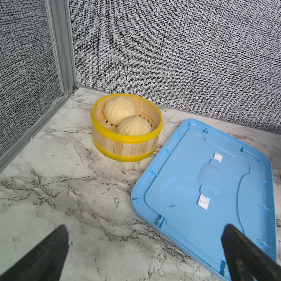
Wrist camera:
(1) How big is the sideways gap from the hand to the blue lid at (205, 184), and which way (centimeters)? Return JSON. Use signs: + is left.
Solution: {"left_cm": -13.1}
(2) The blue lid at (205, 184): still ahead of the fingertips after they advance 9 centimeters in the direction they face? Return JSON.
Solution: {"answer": true}
